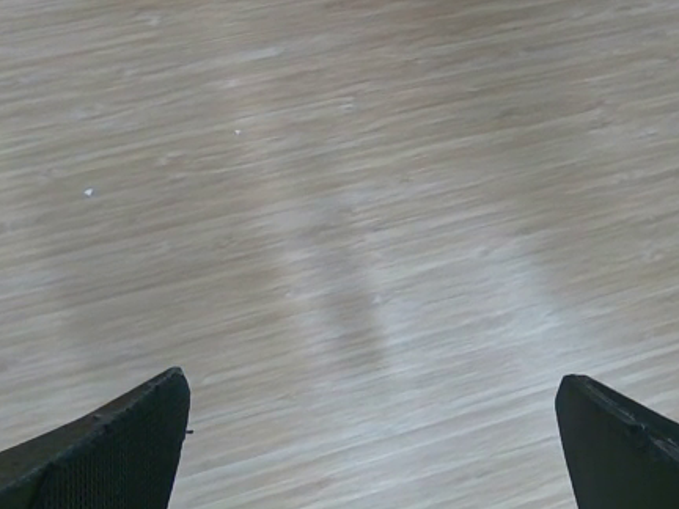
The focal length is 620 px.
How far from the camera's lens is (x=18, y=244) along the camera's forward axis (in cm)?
33.0

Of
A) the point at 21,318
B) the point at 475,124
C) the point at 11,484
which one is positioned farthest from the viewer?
the point at 475,124

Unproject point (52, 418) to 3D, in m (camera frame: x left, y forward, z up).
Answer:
(0.149, 0.326, -0.086)

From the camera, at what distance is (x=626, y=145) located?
1.181 feet

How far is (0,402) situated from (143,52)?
19.6 cm

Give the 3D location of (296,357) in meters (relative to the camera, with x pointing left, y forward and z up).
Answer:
(0.023, 0.338, -0.057)

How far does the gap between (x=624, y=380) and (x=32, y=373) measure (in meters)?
0.330

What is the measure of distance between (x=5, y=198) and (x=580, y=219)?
313 millimetres

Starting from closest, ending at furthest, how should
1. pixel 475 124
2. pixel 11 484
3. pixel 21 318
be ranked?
pixel 11 484, pixel 21 318, pixel 475 124

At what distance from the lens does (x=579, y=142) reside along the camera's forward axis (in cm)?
35.8

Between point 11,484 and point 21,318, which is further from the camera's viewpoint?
point 21,318

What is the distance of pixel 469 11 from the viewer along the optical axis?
14.03 inches

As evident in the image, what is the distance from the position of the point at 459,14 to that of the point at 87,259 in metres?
0.244

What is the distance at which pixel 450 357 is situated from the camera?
0.345 meters

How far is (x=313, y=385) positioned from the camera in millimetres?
338

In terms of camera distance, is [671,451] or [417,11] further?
[417,11]

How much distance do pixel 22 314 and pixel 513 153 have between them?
27.9 centimetres

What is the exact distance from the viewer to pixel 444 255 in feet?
1.140

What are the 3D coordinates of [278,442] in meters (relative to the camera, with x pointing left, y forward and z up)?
(0.033, 0.334, -0.103)

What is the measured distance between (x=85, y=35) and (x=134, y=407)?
27.9 cm

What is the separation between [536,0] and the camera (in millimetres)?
360

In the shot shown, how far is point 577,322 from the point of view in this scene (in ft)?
1.154

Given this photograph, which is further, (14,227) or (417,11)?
(417,11)
